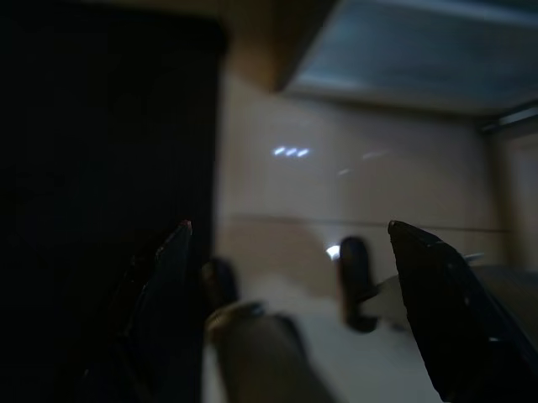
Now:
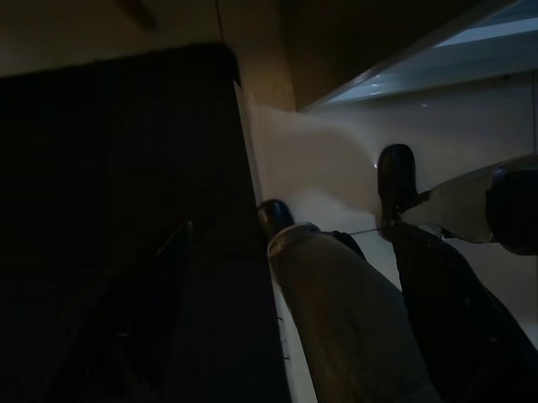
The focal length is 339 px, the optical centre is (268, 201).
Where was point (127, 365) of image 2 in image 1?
on the gripper
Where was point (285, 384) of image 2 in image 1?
out of view
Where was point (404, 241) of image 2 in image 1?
on the gripper
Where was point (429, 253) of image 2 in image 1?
on the gripper
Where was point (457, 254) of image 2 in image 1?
on the gripper
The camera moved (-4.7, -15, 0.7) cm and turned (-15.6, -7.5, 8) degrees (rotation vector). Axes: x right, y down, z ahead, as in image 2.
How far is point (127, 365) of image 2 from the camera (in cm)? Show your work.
Match in image 1: it moves with the camera, so can't triangulate
Depth ≈ 6.7 cm
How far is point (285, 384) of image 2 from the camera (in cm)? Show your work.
Match in image 1: out of view, so can't triangulate
Depth ≈ 66.5 cm
